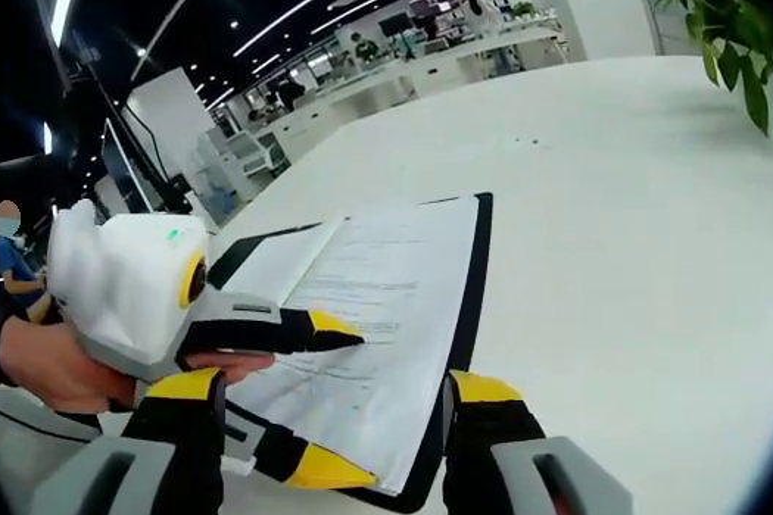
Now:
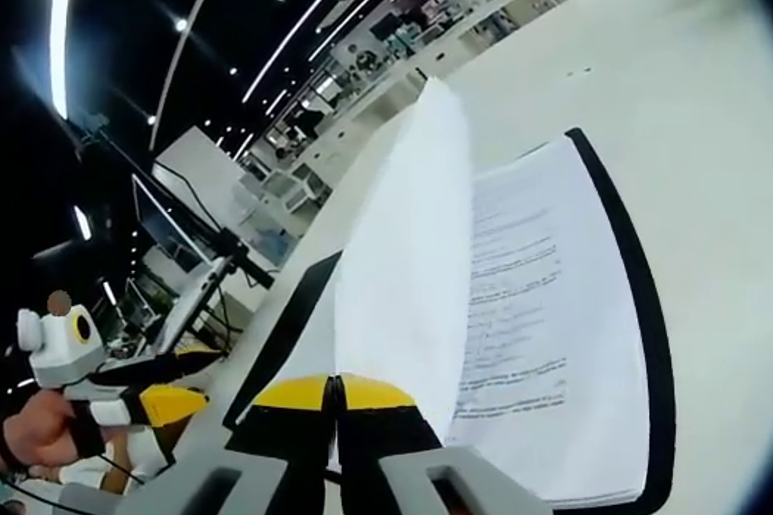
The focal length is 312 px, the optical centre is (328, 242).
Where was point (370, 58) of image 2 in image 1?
[371, 48]
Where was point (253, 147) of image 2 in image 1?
[231, 101]
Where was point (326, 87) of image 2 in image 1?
[318, 63]
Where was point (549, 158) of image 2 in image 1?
[450, 211]
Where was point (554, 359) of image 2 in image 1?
[369, 369]
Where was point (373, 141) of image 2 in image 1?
[330, 140]
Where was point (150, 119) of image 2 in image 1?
[140, 52]
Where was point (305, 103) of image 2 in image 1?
[293, 73]
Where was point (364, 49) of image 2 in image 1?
[368, 38]
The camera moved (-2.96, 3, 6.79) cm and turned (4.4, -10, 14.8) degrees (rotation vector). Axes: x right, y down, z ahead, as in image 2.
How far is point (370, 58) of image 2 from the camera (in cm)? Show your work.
In image 1: (371, 48)
Lens distortion: too large to triangulate
Depth by eye ≈ 494.6 cm
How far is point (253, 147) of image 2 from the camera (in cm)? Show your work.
In image 1: (231, 101)
Lens distortion: too large to triangulate
Depth by eye ≈ 545.1 cm
